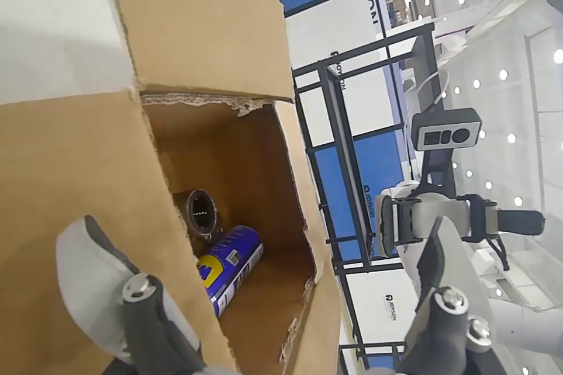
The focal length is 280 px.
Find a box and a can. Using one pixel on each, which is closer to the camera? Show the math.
Box: pixel (281, 315), depth ≈ 29.4 cm
Can: pixel (231, 257), depth ≈ 34.1 cm
Compare the depths: 29.4 < 34.1
Closer: box
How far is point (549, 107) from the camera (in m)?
4.08
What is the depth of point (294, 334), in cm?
26.5
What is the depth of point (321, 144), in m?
3.17
